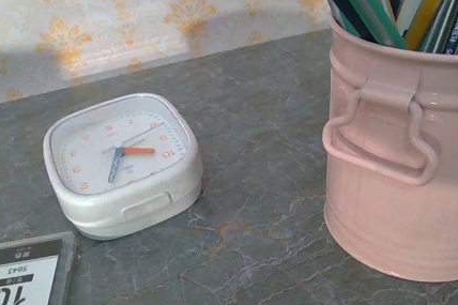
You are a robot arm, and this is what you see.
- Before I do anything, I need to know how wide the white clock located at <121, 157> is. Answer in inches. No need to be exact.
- About 3 in
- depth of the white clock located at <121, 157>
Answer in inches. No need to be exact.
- About 10 in
